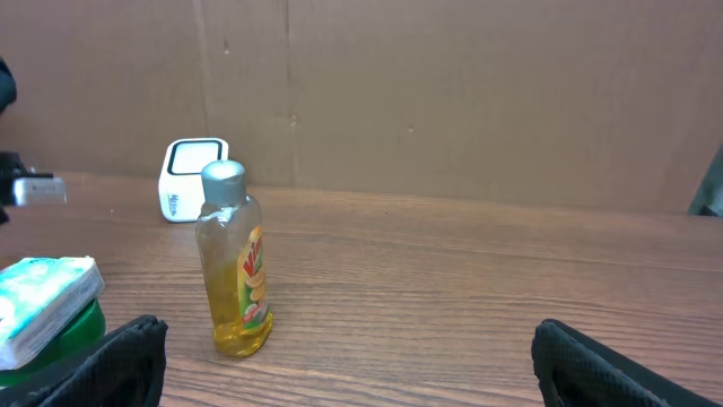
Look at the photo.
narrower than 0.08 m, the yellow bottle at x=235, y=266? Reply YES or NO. YES
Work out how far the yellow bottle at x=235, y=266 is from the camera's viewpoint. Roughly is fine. ~0.28 m
